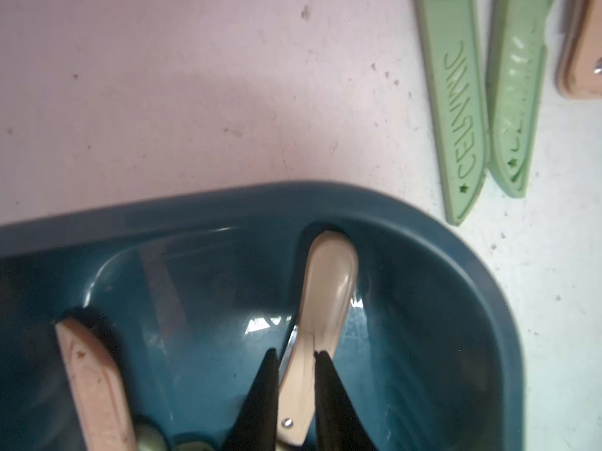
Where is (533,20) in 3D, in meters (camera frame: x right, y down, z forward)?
(0.087, -0.072, 0.096)

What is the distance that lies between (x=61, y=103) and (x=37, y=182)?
33 millimetres

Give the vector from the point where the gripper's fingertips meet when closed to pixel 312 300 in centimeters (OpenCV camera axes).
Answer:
(0.7, -2.0, 0.9)

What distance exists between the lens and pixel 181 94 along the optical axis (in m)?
0.10

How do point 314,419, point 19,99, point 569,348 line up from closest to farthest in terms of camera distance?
1. point 314,419
2. point 19,99
3. point 569,348

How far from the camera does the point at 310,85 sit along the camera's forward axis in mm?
101

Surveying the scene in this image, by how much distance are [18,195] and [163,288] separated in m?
0.07

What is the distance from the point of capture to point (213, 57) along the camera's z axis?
9.8 centimetres

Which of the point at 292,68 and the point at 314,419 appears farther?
the point at 292,68

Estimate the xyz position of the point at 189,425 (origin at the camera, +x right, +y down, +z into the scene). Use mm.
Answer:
(-57, 95, 128)

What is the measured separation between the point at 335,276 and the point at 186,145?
0.262 ft

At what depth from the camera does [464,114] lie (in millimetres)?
104

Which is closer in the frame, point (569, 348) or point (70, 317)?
point (70, 317)

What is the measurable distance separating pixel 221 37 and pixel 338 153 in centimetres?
6.2

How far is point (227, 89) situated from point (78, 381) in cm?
12.9

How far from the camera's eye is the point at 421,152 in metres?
0.11

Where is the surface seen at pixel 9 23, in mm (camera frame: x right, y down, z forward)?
(-111, -72, 92)

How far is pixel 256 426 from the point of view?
6.1 cm

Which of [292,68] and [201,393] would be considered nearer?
[292,68]

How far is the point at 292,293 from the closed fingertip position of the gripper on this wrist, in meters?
0.03

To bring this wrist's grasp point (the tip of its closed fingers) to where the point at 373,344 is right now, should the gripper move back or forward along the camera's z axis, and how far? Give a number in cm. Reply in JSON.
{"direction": "forward", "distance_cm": 2.4}

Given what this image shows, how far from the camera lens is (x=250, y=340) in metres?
0.12

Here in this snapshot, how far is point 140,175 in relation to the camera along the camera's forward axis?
10.5 cm

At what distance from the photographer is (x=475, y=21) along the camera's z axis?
96 millimetres

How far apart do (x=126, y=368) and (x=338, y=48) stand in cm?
16.2

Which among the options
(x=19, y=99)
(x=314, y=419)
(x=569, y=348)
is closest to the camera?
(x=314, y=419)

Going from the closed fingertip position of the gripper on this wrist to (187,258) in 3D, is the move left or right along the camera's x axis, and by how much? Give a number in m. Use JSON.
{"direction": "left", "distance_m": 0.047}
